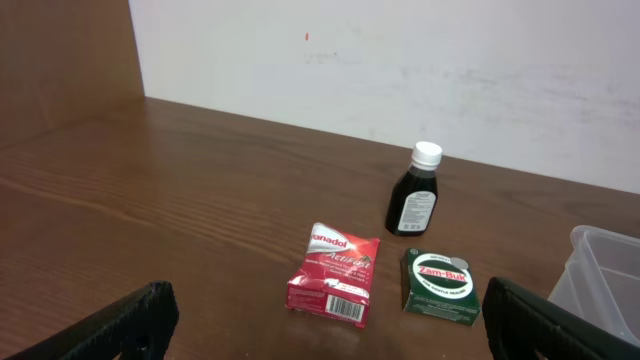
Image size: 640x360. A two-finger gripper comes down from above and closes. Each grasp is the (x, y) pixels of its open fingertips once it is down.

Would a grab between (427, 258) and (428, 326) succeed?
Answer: Yes

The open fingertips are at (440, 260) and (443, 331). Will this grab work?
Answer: Yes

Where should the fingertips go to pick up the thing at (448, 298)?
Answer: [[390, 278], [477, 299]]

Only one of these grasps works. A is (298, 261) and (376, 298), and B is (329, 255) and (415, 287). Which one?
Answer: A

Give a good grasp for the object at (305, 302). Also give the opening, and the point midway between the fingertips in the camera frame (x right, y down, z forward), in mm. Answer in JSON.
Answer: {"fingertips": [[294, 268], [380, 291]], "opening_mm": 84, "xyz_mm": [13, 94, 308]}

